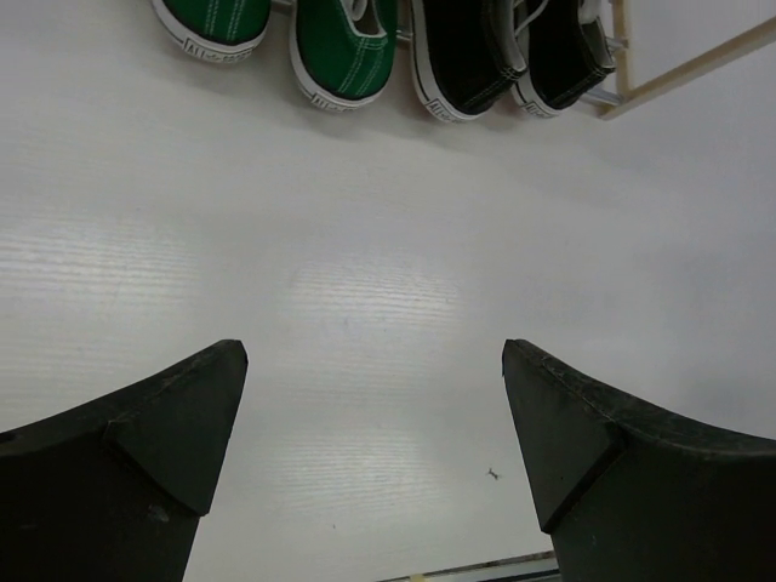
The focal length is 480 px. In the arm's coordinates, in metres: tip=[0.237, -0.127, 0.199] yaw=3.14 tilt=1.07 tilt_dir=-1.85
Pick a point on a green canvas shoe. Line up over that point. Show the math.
Green canvas shoe: at (343, 39)
Spot straight below the gripper: (259, 351)
Error right in the image ~ 0.025 m
Error up in the image ~ 0.173 m
Image right, in the arm's axes = (cos(yaw), sin(yaw)) = (cos(3.14), sin(3.14)) = (-1.000, 0.002)
Image up, in the arm's axes = (-sin(yaw), cos(yaw)) = (-0.002, -1.000)
Move = error right * image right + error up * image up = 0.025 * (-1.000, 0.002) + 0.173 * (-0.002, -1.000) = (-0.025, -0.173) m
Goal = tip + move = (0.237, -0.127) + (-0.025, -0.173) = (0.212, -0.300) m
Distance to move = sqrt((-0.025)**2 + (-0.173)**2) = 0.175 m
Lined up already (within 0.02 m)? 0.175 >= 0.02, so no
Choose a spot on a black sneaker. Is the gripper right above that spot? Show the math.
Black sneaker: at (564, 49)
Spot straight below the gripper: (259, 351)
Error right in the image ~ 0.201 m
Error up in the image ~ 0.222 m
Image right, in the arm's axes = (cos(yaw), sin(yaw)) = (cos(3.14), sin(3.14)) = (-1.000, 0.002)
Image up, in the arm's axes = (-sin(yaw), cos(yaw)) = (-0.002, -1.000)
Move = error right * image right + error up * image up = 0.201 * (-1.000, 0.002) + 0.222 * (-0.002, -1.000) = (-0.201, -0.222) m
Goal = tip + move = (0.237, -0.127) + (-0.201, -0.222) = (0.036, -0.349) m
Distance to move = sqrt((-0.201)**2 + (-0.222)**2) = 0.299 m
Lined up (within 0.02 m)? 0.299 >= 0.02, so no
